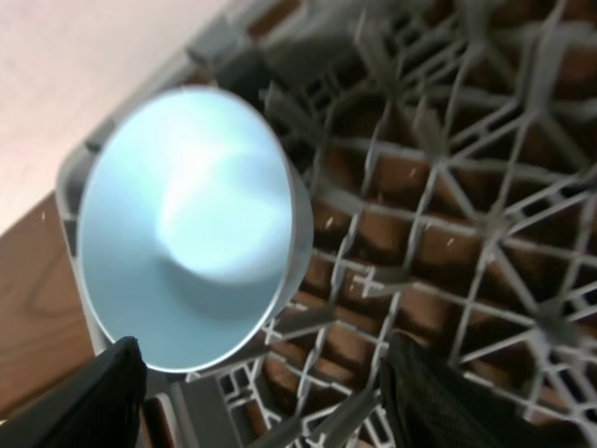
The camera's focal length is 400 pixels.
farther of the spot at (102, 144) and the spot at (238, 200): spot at (102, 144)
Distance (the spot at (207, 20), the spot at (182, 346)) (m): 0.247
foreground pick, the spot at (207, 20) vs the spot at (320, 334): spot at (320, 334)
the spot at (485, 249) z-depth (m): 0.227
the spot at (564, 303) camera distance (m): 0.210
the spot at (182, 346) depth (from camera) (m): 0.184
